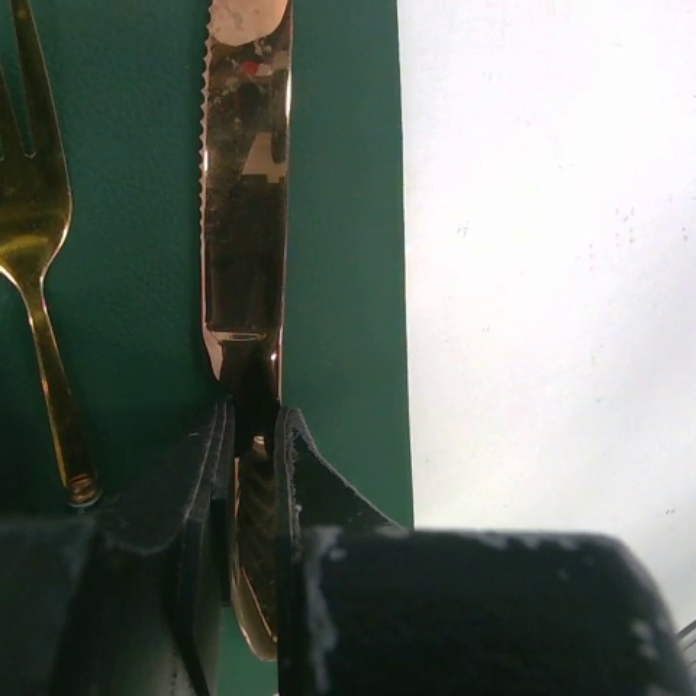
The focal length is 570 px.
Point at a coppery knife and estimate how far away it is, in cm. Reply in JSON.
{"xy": [248, 68], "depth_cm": 11.5}
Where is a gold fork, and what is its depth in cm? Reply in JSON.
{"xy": [6, 199], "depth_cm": 10.4}
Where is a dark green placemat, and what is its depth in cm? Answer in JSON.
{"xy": [125, 58], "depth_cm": 10.8}
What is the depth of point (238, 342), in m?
0.135
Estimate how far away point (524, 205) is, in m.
0.171
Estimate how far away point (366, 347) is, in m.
0.162
